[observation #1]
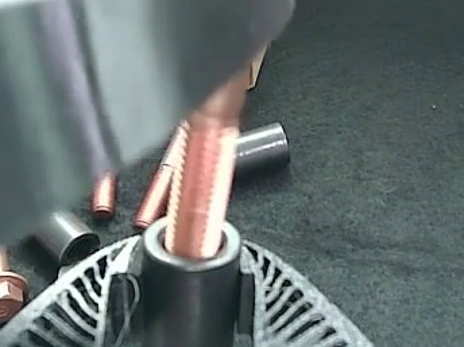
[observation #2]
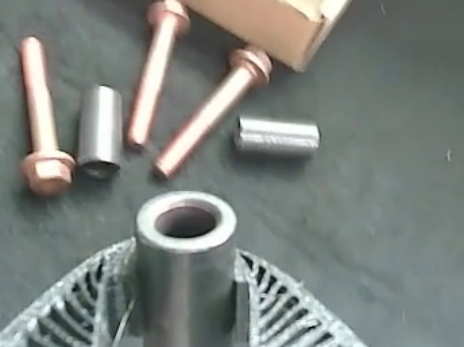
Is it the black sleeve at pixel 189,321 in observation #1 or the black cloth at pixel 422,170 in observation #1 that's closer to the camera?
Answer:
the black sleeve
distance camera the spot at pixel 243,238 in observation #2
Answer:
26.7 cm
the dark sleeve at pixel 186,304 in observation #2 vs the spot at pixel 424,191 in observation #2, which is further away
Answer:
the spot at pixel 424,191 in observation #2
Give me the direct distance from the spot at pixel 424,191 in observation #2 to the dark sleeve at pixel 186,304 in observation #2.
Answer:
21.0 cm
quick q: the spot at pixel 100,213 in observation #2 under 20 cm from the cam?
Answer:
no
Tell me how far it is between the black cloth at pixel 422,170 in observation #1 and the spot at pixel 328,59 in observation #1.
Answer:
8.5 cm
